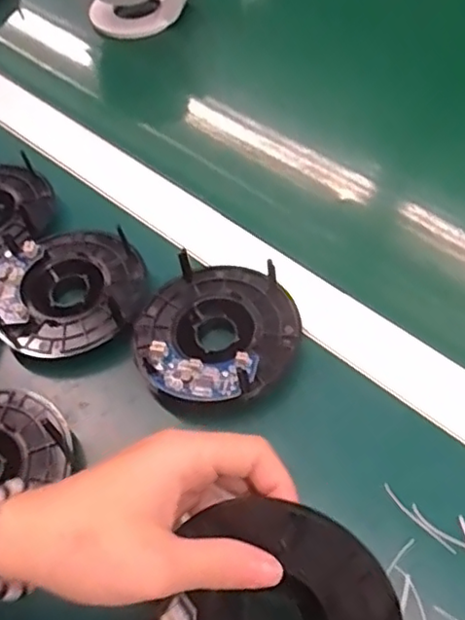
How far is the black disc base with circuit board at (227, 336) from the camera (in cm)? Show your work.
Endpoints: (132, 330), (301, 329)
Actual size: about 10.3 cm
Size in pixels = sqrt((301 - 132)^2 + (330 - 329)^2) = 169 px
Focal length: about 630 px
Distance from the camera = focal length * actual size / size in pixels = 630 * 10.3 / 169 = 38.4 cm
